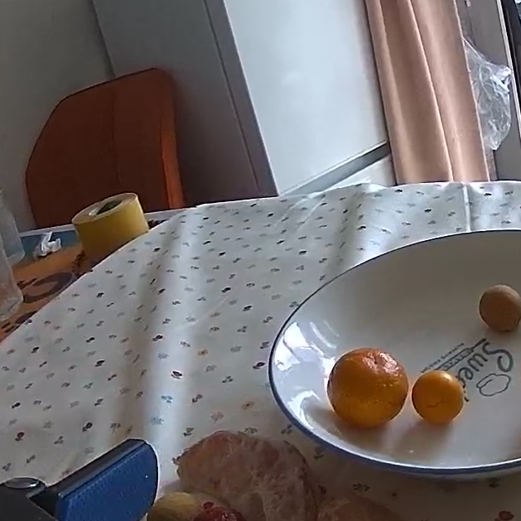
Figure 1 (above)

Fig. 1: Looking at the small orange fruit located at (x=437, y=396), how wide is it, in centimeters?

2.6 cm.

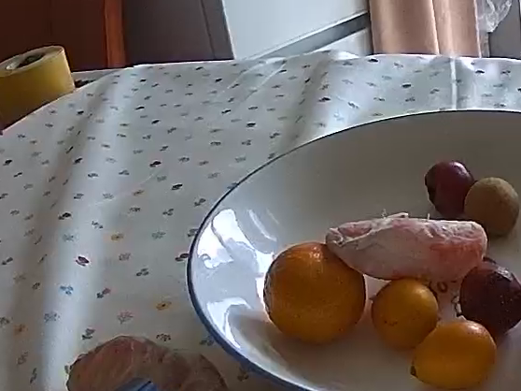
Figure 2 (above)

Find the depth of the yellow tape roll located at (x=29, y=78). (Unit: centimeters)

58.0 cm.

